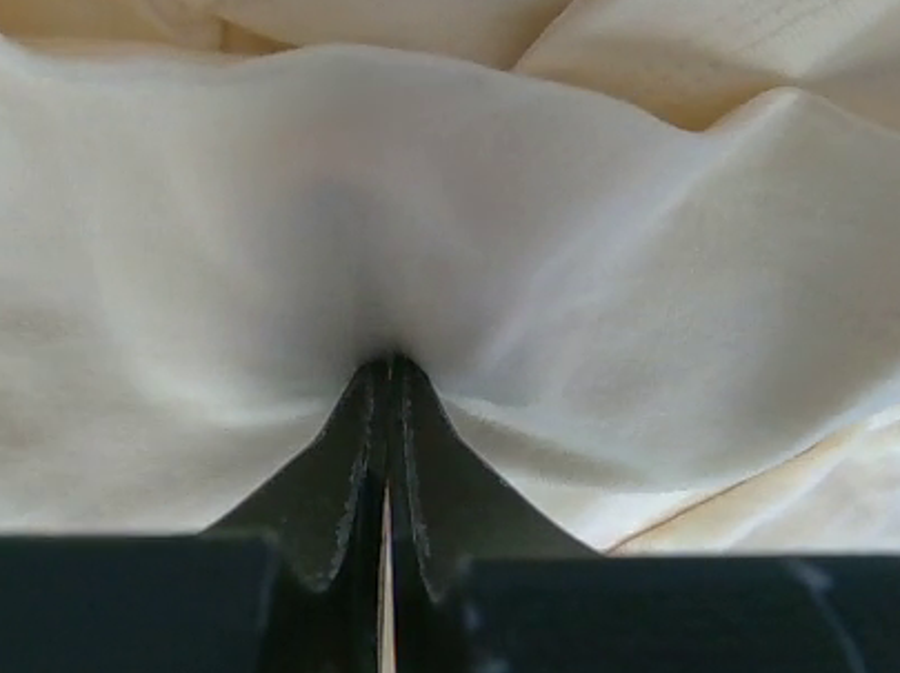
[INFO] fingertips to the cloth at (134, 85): 69 millimeters
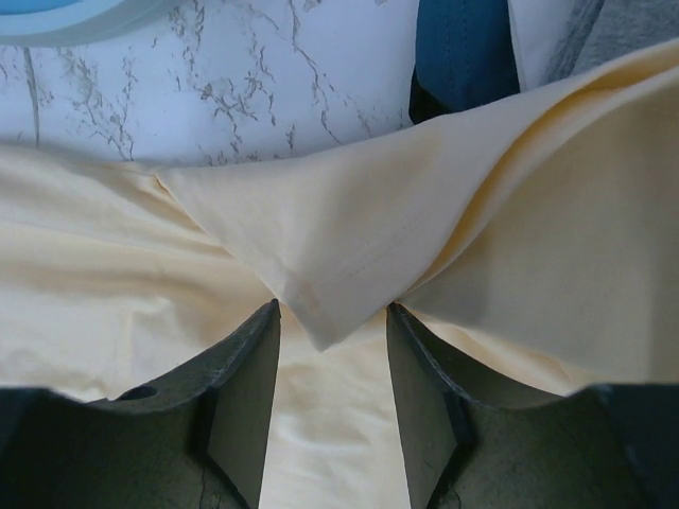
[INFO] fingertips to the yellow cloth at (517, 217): 75 millimeters
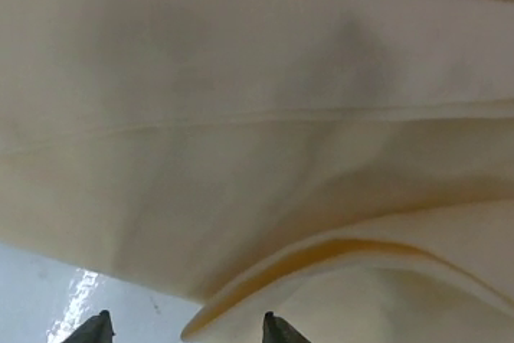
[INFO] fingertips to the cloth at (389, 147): 68 millimeters
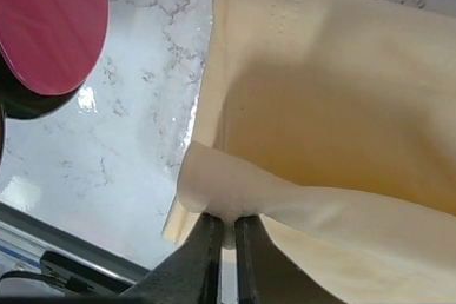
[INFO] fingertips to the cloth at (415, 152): 72 millimeters
